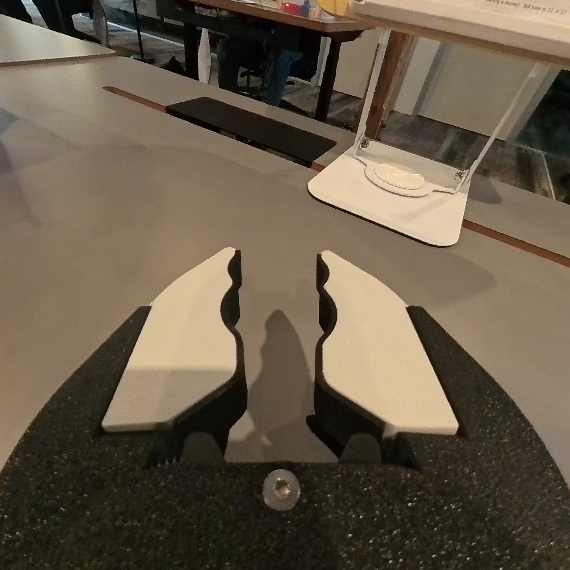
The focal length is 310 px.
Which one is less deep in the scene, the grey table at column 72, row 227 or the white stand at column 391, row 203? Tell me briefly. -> The grey table.
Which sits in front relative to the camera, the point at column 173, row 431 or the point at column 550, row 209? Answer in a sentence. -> The point at column 173, row 431 is nearer the lens.
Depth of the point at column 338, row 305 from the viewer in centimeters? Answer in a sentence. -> The point at column 338, row 305 sits about 9.4 cm away.
